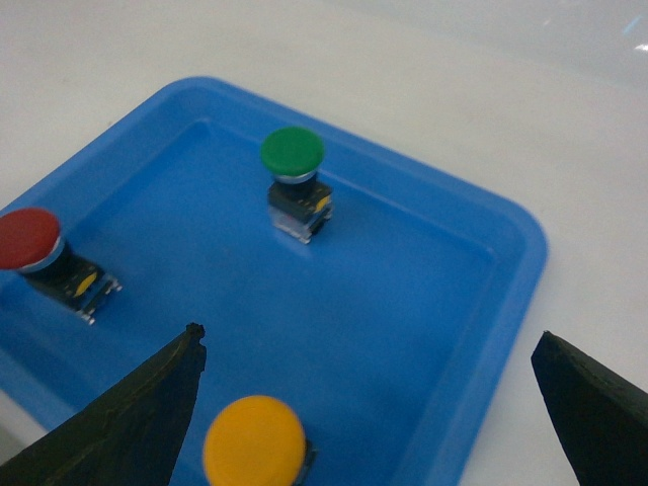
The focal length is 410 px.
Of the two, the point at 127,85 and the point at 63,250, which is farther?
the point at 127,85

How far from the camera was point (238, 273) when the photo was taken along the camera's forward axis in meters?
0.28

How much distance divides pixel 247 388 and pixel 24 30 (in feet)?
1.71

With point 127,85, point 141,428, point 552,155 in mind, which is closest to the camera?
point 141,428

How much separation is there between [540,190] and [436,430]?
0.21 m

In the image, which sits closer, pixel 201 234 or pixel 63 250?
pixel 63 250

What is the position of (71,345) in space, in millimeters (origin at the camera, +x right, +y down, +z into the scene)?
(-165, 59, 257)

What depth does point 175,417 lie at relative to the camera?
3.37 inches

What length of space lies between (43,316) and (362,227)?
225 mm

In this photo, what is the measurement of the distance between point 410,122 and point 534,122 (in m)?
0.11

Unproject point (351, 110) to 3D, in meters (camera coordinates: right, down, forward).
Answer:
(0.019, -0.132, 0.377)

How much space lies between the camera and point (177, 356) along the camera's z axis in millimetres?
87

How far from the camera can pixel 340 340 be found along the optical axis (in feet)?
0.84

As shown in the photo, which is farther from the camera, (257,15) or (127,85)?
(257,15)

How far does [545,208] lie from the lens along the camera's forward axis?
1.013 feet

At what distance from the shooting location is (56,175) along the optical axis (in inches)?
11.80

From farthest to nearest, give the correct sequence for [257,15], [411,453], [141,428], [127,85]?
[257,15], [127,85], [411,453], [141,428]

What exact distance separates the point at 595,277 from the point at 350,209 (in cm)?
17.6

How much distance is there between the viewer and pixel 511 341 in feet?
0.73

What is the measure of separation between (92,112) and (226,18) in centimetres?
19.6

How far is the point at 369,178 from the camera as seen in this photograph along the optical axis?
0.31 m

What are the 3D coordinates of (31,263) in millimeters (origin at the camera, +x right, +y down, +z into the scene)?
(-158, 6, 212)

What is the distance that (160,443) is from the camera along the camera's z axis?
0.08 meters
